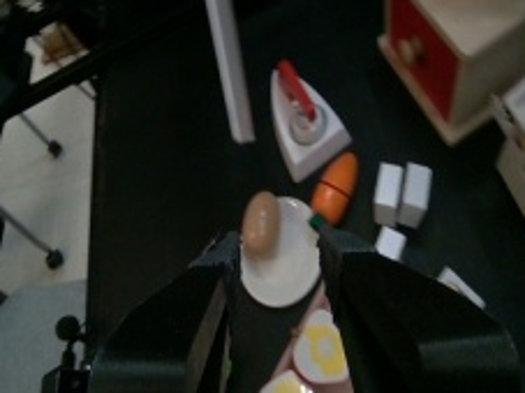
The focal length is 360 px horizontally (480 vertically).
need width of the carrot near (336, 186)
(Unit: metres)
Roughly 0.033 metres.
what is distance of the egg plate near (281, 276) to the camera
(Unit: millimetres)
Roughly 407 millimetres.
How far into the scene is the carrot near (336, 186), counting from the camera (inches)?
Roughly 15.5 inches.
